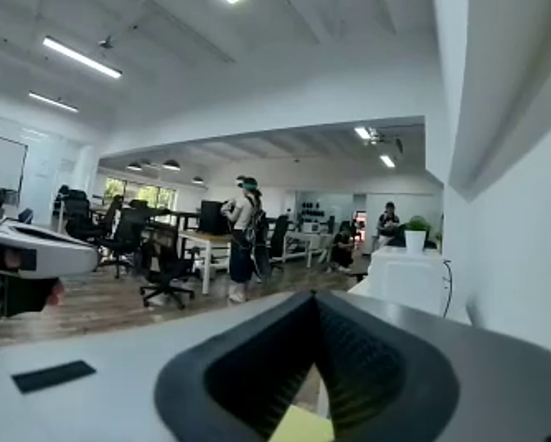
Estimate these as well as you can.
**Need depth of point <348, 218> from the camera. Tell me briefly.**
The depth is 5.20 m.

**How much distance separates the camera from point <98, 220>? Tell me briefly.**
4.29 m, roughly.

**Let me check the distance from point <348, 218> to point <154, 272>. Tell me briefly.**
Straight line: 3.89 m.

